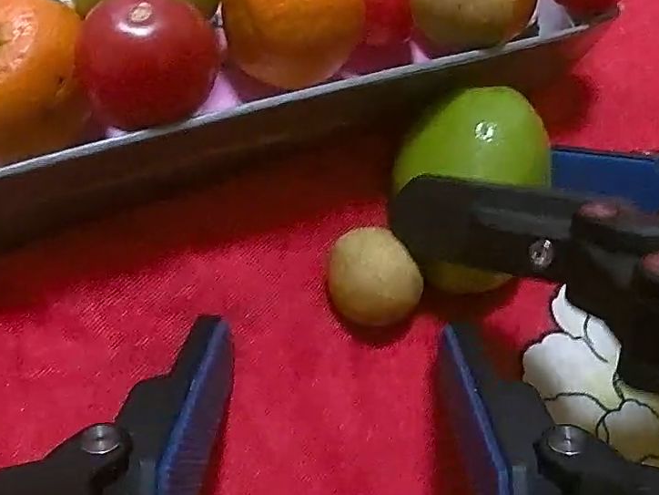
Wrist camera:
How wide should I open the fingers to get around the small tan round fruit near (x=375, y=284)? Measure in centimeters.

2.2 centimeters

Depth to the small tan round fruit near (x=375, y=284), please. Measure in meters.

0.126 meters

